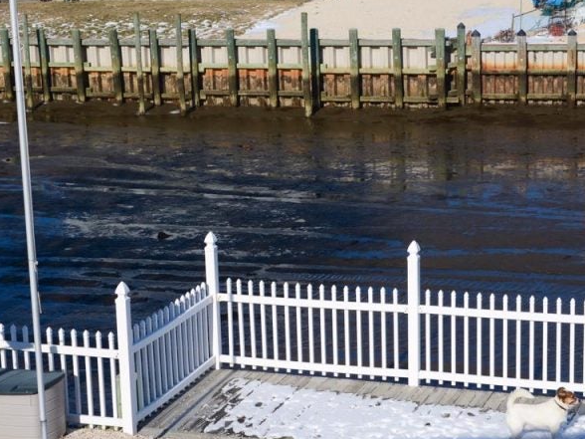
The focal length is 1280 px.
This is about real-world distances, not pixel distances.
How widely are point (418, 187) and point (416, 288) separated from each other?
13942mm

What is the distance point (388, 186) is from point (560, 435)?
15403 millimetres

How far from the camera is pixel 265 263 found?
69.2ft

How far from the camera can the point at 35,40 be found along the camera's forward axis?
38.4 metres

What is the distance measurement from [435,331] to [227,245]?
6531mm

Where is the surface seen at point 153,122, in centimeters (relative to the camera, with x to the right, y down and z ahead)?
(-389, -270, 3570)

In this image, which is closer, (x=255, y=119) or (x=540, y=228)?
(x=540, y=228)

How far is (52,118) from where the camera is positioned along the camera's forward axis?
122 ft

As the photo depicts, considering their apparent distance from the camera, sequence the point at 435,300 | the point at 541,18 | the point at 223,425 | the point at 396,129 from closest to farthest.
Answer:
the point at 223,425 < the point at 435,300 < the point at 396,129 < the point at 541,18

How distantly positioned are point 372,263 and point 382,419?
828 centimetres

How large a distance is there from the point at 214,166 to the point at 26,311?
1161 centimetres

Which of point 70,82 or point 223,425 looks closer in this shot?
point 223,425

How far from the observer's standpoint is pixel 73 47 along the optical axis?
3742 centimetres

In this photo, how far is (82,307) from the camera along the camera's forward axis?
1882 cm

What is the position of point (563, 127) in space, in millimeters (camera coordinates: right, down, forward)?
(6846, -2312, 32304)

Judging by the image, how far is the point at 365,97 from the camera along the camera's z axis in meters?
34.8

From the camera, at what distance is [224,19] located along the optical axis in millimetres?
46651

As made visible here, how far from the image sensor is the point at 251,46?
35264 mm

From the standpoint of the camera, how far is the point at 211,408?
12938mm

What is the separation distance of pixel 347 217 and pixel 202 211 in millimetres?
2978

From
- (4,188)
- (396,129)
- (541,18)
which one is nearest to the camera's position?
(4,188)

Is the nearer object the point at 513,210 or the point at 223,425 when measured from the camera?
the point at 223,425

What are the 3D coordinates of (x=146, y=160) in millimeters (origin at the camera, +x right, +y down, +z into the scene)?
(-3538, -1425, 30925)
